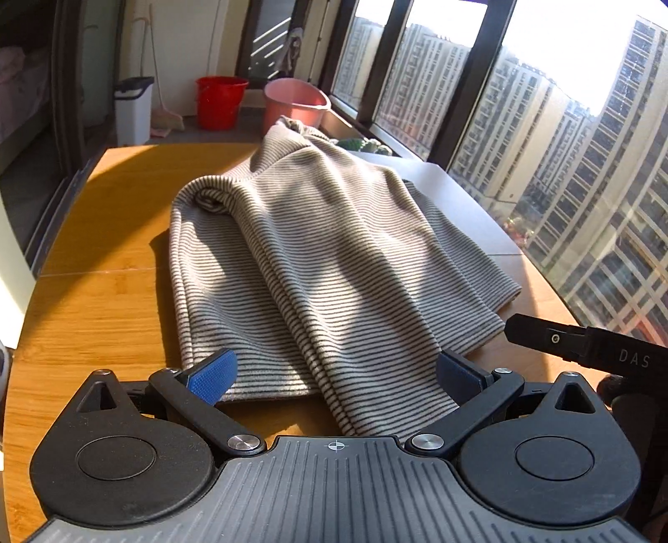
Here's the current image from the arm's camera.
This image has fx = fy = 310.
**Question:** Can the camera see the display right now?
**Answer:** No

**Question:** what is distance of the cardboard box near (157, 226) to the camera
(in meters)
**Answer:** Cardboard box not found

**Question:** I need to know: is pixel (413, 71) nearer the camera than pixel (484, 88) is?
**Answer:** No

**Question:** The grey-striped knit sweater near (326, 267) — depth, in meters?
**Answer:** 0.260 m

**Question:** Between pixel (126, 341) and pixel (159, 445), which is further from where the shot was taken?
**Answer:** Pixel (126, 341)

